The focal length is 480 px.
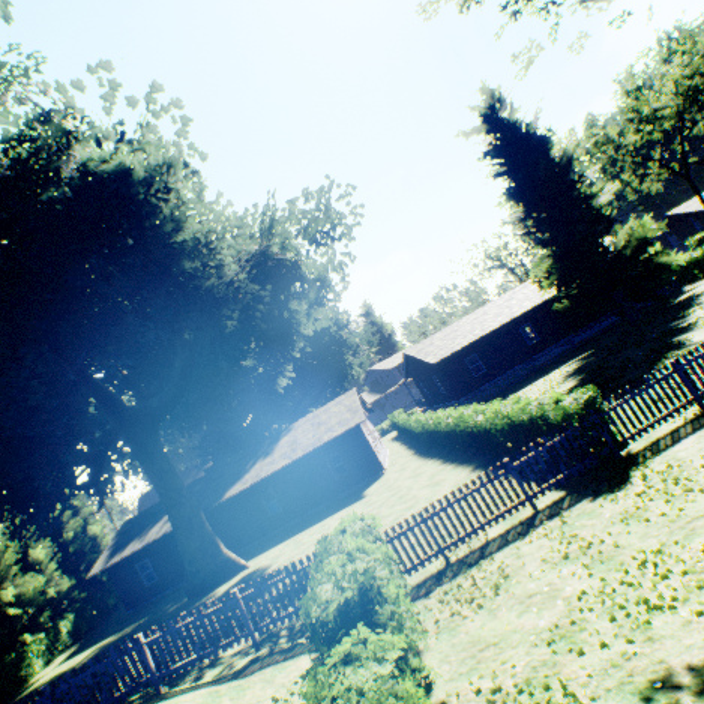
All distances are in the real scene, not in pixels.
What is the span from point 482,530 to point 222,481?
81.8 ft

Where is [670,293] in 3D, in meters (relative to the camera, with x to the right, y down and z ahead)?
(25.09, -4.57, 40.70)

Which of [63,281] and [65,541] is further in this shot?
[65,541]

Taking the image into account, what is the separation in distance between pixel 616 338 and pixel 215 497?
28234 millimetres

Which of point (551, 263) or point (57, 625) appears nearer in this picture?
point (57, 625)

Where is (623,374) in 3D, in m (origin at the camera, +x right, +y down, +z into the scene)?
(11.42, 1.00, 21.46)

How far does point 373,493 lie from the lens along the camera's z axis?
85.6 ft

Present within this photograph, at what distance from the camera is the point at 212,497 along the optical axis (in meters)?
31.3

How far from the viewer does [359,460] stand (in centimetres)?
3075

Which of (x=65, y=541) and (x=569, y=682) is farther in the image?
(x=65, y=541)

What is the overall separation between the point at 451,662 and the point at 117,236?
60.8ft

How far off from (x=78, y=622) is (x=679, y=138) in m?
74.8

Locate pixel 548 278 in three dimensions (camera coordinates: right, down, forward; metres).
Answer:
(14.71, -5.50, 38.00)

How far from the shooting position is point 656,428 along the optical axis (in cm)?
1323

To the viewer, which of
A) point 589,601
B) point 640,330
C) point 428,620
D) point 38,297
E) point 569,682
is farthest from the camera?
point 640,330

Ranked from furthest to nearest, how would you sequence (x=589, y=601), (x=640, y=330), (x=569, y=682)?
(x=640, y=330)
(x=589, y=601)
(x=569, y=682)

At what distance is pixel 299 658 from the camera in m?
10.0

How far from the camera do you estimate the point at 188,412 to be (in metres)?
27.8

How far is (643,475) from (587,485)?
1326 mm

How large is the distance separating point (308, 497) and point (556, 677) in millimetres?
25589

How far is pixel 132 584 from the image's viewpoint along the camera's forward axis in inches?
1231

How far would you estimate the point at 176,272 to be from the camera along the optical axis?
65.2 feet

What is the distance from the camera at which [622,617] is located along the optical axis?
6880 millimetres
